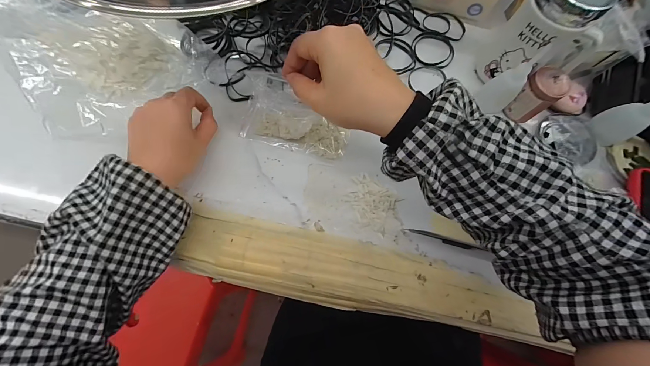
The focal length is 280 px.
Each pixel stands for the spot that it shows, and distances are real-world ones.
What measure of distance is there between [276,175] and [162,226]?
0.14 metres

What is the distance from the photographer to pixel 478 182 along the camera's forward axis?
202 mm

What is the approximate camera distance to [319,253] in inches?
12.61

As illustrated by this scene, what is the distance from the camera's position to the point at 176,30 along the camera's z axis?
1.294ft

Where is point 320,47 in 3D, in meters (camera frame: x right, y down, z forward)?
(-0.004, -0.107, 0.219)

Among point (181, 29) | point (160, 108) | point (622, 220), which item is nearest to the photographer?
point (622, 220)

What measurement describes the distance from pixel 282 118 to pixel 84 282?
253mm

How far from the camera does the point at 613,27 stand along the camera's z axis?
360mm

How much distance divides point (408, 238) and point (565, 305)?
6.17 inches

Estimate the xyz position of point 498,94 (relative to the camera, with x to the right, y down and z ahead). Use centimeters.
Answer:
(23.3, -11.9, 37.3)

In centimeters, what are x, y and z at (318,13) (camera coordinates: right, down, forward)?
(-0.9, -23.5, 38.4)

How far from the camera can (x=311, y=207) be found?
0.34 meters

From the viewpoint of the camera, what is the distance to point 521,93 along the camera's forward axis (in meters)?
0.36

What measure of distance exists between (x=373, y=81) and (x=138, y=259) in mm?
268

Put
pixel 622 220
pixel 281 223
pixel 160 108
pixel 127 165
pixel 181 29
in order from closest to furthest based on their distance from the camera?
pixel 622 220 < pixel 127 165 < pixel 160 108 < pixel 281 223 < pixel 181 29

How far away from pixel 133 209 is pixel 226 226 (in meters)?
0.10

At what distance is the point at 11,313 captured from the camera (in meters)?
0.22

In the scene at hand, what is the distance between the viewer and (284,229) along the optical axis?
0.33 meters

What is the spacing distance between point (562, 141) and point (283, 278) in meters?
0.41

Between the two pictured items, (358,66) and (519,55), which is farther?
(519,55)

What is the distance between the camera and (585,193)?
0.20 meters

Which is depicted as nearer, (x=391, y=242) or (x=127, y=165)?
(x=127, y=165)

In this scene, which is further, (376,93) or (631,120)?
(631,120)
